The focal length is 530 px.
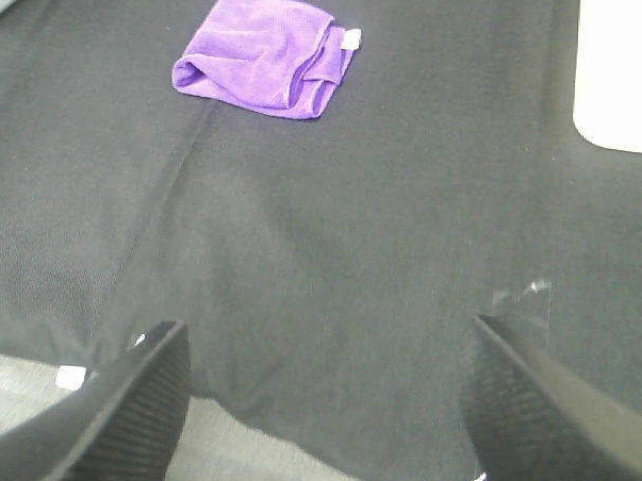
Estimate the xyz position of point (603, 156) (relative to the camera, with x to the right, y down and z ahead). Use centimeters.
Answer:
(25.3, -7.5, 47.8)

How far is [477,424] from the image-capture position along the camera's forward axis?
11.2cm

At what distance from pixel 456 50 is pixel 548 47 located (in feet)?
0.30

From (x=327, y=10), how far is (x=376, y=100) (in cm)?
14.0

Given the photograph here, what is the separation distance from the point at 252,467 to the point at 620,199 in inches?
14.68

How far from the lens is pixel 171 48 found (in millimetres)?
594

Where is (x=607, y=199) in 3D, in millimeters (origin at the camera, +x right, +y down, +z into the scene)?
(246, -36, 461)

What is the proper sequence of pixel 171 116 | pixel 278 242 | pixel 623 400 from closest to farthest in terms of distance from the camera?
1. pixel 623 400
2. pixel 278 242
3. pixel 171 116

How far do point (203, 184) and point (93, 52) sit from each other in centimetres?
23.5

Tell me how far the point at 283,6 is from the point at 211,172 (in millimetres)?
212

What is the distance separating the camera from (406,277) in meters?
0.45

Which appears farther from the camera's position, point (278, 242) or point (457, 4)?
point (457, 4)

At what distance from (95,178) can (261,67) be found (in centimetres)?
20.1

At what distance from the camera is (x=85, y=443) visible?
0.07 meters

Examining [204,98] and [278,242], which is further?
[204,98]

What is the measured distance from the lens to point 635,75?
50.9 cm

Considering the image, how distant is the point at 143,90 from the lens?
572 mm

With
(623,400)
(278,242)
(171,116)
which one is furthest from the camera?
(171,116)

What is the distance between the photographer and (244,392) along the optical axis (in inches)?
16.89

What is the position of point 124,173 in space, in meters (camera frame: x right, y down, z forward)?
(-0.196, -0.066, 0.531)

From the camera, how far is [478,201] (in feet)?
1.55

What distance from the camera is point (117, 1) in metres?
0.63

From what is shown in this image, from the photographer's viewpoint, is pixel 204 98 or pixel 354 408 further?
pixel 204 98
